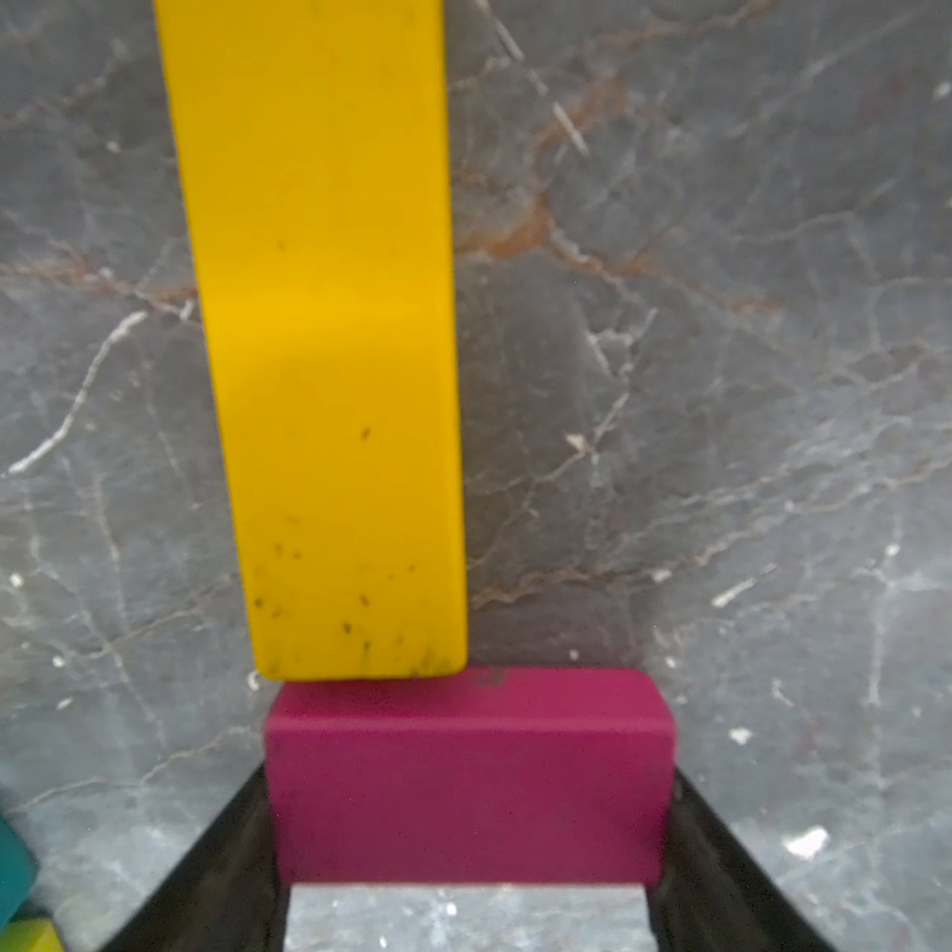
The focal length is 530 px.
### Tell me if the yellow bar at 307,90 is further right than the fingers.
nope

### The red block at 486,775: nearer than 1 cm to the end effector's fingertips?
nope

